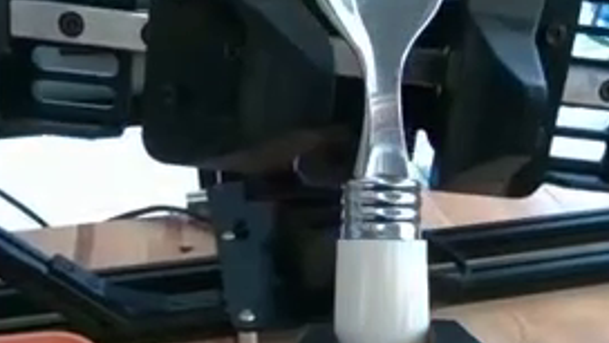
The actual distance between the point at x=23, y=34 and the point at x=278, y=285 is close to 31.9 cm.
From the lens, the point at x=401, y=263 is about 10.3 cm away.
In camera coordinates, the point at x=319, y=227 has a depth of 45.8 cm.
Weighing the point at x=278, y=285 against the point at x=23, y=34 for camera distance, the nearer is the point at x=23, y=34.
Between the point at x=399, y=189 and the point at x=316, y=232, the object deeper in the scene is the point at x=316, y=232.
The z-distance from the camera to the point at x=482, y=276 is 50.2 cm.
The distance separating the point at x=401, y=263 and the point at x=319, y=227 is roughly 35.6 cm.
